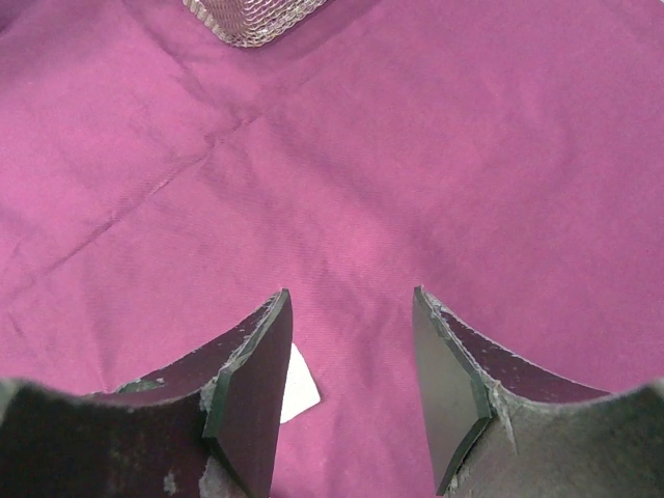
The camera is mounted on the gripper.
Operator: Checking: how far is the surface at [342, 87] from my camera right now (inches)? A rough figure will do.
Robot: 13
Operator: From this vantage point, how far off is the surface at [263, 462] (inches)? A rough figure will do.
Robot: 4
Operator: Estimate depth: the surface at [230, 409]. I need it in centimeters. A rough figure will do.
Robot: 7
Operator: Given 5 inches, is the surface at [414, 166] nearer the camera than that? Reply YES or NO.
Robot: NO
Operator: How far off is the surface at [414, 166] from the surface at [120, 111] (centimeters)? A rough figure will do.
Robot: 22
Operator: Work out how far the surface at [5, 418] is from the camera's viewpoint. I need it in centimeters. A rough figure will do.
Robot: 3
